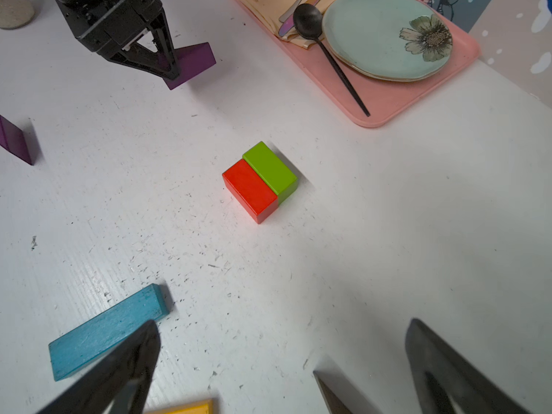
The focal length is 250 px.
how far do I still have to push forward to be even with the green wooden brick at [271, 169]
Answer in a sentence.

Measured along the approach axis, the fingertips are short of the green wooden brick at [271, 169] by 186 mm.

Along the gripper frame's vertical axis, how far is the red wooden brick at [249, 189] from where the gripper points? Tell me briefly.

The gripper should go 26 mm down.

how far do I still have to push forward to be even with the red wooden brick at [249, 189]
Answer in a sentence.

Measured along the approach axis, the fingertips are short of the red wooden brick at [249, 189] by 168 mm.

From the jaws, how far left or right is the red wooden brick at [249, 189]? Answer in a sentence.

The sideways correction needed to align the end effector with the red wooden brick at [249, 189] is 37 mm to the left.

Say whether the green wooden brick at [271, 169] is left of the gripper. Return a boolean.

true

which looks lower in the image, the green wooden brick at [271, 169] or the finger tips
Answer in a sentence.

The finger tips are lower in the image.

